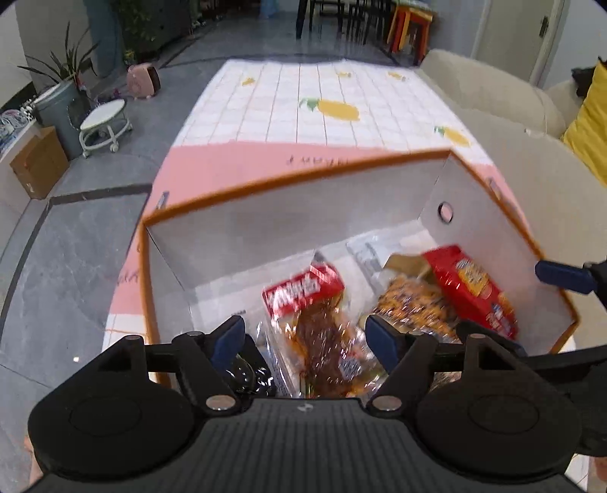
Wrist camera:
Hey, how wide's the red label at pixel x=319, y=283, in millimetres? Approximately 29 millimetres.
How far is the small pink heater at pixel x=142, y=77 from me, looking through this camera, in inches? Somewhere near 49.5 inches.
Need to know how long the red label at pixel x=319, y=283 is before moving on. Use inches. Around 2.6 inches, longest side.
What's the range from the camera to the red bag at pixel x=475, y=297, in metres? Looks like 0.203 metres.
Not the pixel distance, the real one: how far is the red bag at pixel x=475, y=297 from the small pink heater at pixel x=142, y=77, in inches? They're about 74.4 inches apart.
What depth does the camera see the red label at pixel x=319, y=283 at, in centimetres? Depth: 23.2 centimetres.
